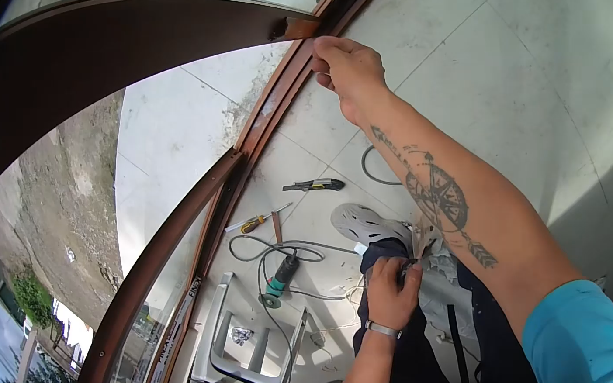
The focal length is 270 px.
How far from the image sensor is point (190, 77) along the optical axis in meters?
0.678

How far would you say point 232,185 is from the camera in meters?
0.796

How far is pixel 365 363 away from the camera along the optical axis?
0.317 meters

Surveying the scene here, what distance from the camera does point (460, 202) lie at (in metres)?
0.194

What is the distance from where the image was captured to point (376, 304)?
0.360 meters

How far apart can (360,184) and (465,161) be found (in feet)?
1.763

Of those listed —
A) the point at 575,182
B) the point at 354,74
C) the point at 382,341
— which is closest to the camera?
the point at 354,74

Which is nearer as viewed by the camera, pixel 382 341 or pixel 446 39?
pixel 382 341

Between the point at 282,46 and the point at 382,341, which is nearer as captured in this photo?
the point at 382,341

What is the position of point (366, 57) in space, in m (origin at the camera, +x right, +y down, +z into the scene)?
(0.059, -0.151, 0.268)

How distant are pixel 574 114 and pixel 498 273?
0.691 metres

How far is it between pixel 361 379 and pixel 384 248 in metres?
0.393

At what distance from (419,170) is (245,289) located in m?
1.131

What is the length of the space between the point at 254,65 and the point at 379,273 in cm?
55.8

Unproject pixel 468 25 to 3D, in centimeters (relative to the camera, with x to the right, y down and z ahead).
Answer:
(33.6, -39.4, 44.5)

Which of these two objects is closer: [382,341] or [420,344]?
[382,341]

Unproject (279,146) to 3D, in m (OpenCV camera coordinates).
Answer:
(-0.076, -0.121, 0.733)

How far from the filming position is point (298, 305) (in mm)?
1154

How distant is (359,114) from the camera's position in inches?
10.82

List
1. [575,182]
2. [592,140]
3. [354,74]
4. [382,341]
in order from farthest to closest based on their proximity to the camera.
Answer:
[575,182] → [592,140] → [382,341] → [354,74]

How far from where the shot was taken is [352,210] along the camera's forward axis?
758 mm

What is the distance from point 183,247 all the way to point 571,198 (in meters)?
1.536

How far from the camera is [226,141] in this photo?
75.7 centimetres
